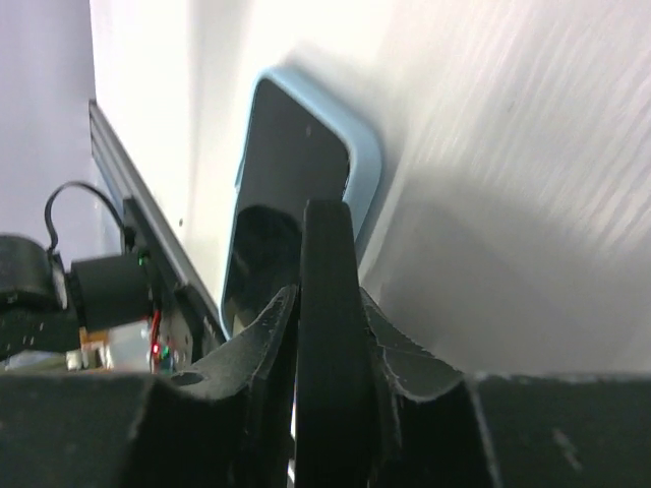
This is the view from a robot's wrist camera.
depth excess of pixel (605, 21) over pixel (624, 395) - 51 mm
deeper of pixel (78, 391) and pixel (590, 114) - pixel (590, 114)
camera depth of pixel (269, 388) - 88 mm
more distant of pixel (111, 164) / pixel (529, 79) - pixel (111, 164)
